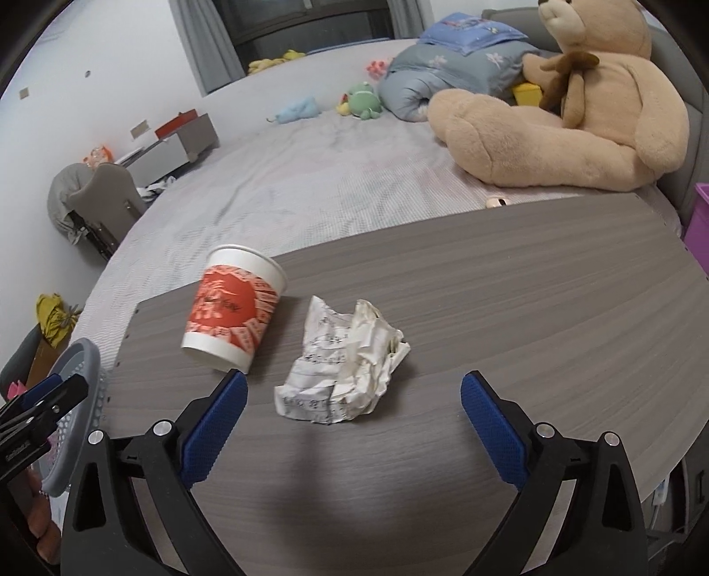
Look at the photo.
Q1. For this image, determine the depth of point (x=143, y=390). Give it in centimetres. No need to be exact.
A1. ~20 cm

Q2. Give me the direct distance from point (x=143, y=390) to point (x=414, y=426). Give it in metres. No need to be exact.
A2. ~0.25 m

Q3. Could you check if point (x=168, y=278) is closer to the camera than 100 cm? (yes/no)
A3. yes

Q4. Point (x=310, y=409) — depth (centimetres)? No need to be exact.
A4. ~15 cm

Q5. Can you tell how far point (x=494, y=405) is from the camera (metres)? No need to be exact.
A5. ~0.08 m

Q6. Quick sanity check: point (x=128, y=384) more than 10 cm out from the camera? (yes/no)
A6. yes

